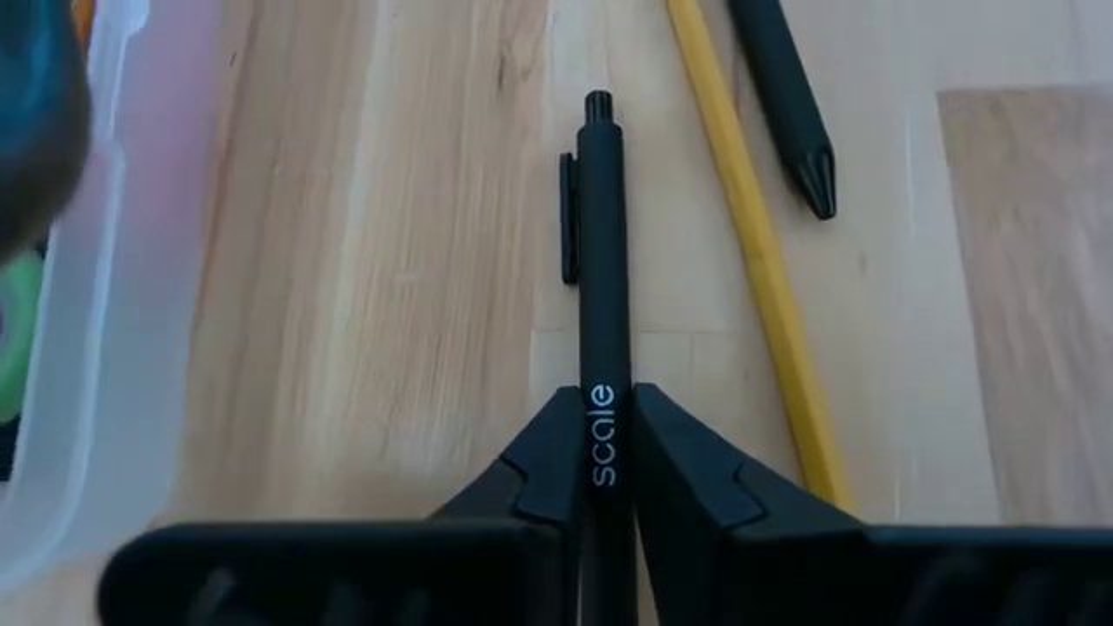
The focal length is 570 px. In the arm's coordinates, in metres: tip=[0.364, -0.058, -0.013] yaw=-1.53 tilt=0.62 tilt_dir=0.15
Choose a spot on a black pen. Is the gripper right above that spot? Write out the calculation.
Black pen: pixel (600, 261)
Spot straight below the gripper: (612, 418)
Offset right in the image ≈ -0.002 m
Offset up in the image ≈ 0.027 m
Image right, in the arm's axes = (cos(yaw), sin(yaw)) = (cos(-1.53), sin(-1.53)) = (0.041, -0.999)
Image up, in the arm's axes = (-sin(yaw), cos(yaw)) = (0.999, 0.041)
Move = offset right × image right + offset up × image up = -0.002 × (0.041, -0.999) + 0.027 × (0.999, 0.041) = (0.027, 0.003) m
New position = tip + move = (0.364, -0.058) + (0.027, 0.003) = (0.391, -0.055) m
Length of the move = √(0.027² + 0.003²) = 0.027 m
Lined up (within 0.02 m)? 0.027 ≥ 0.02, so no
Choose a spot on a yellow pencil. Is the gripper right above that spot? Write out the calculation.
Yellow pencil: pixel (759, 280)
Spot straight below the gripper: (612, 418)
Offset right in the image ≈ 0.028 m
Offset up in the image ≈ 0.025 m
Image right, in the arm's axes = (cos(yaw), sin(yaw)) = (cos(-1.53), sin(-1.53)) = (0.041, -0.999)
Image up, in the arm's axes = (-sin(yaw), cos(yaw)) = (0.999, 0.041)
Move = offset right × image right + offset up × image up = 0.028 × (0.041, -0.999) + 0.025 × (0.999, 0.041) = (0.026, -0.027) m
New position = tip + move = (0.364, -0.058) + (0.026, -0.027) = (0.390, -0.085) m
Length of the move = √(0.026² + (-0.027)²) = 0.037 m
Lined up (within 0.02 m)? 0.037 ≥ 0.02, so no
